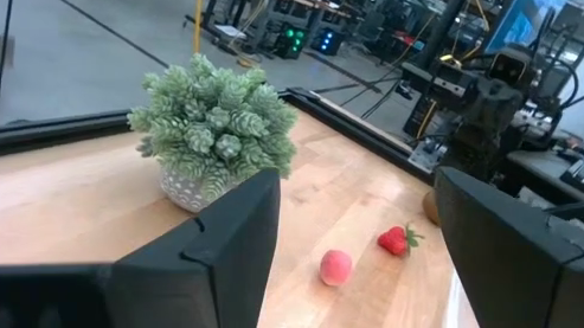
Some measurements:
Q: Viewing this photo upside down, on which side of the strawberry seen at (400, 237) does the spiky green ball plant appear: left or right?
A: Right
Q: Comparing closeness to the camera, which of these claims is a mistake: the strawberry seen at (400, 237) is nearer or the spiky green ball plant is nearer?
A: The strawberry is nearer
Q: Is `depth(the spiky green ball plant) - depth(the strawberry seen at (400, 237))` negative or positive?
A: Negative
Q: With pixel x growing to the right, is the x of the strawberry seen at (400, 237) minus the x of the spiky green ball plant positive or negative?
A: Positive
